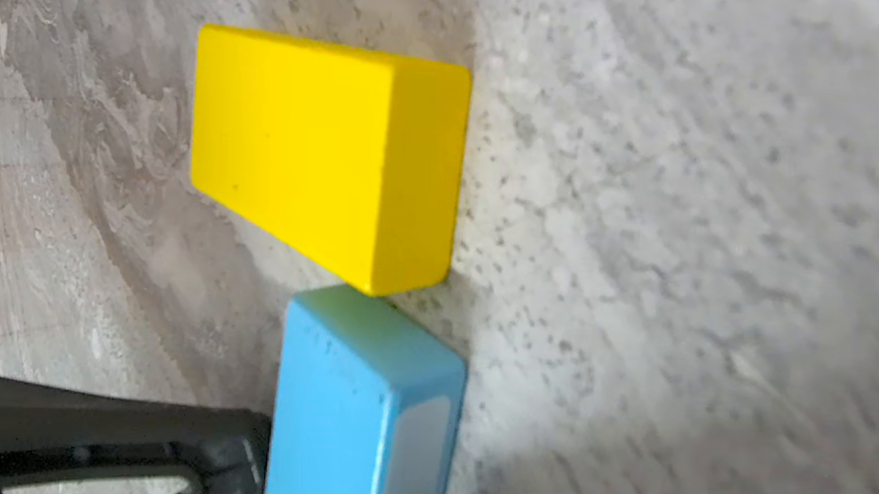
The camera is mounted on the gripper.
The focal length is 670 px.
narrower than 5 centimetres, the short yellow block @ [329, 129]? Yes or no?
yes

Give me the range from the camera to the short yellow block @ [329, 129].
9.4 centimetres

